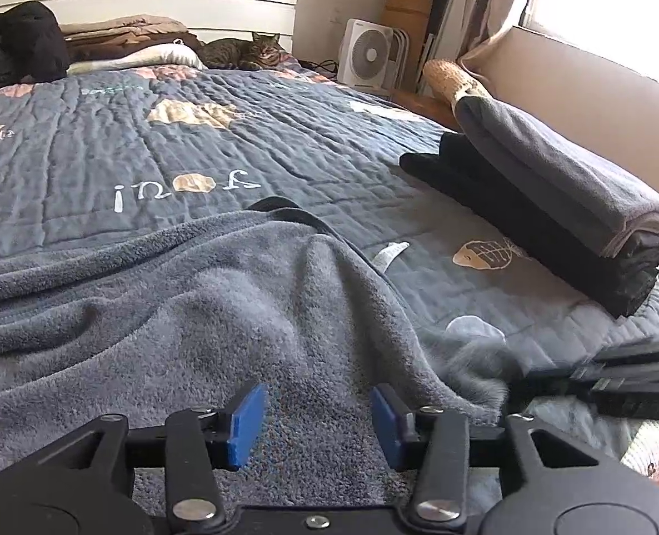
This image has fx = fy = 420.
Q: Work out how far the point at (x=327, y=399) is from the camera's viewpoint.
A: About 21.5 cm.
Q: From this vantage point, how far off is the point at (x=188, y=319)?
A: About 25.4 cm.
Q: From the camera's point of view, is the point at (x=14, y=81) or the point at (x=324, y=270) farther away?
A: The point at (x=14, y=81).
Q: So is the point at (x=382, y=17) further from the camera than 260 cm, would you say?
A: Nope.
Q: which is deeper the point at (x=602, y=53) or the point at (x=389, y=213)
A: The point at (x=602, y=53).
